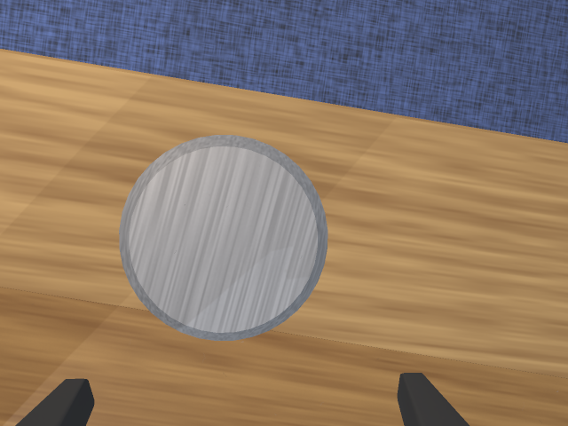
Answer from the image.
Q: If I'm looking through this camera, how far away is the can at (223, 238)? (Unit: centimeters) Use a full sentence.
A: The can at (223, 238) is at a depth of 13.7 cm.
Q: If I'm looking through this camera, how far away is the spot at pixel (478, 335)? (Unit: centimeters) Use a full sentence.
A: The spot at pixel (478, 335) is at a depth of 27.7 cm.
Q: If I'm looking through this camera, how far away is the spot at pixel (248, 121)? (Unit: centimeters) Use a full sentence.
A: The spot at pixel (248, 121) is at a depth of 25.6 cm.
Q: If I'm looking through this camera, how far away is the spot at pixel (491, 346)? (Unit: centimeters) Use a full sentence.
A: The spot at pixel (491, 346) is at a depth of 27.8 cm.
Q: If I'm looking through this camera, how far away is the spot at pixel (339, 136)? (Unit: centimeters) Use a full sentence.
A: The spot at pixel (339, 136) is at a depth of 26.2 cm.
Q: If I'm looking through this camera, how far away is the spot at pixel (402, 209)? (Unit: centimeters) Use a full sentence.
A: The spot at pixel (402, 209) is at a depth of 26.8 cm.
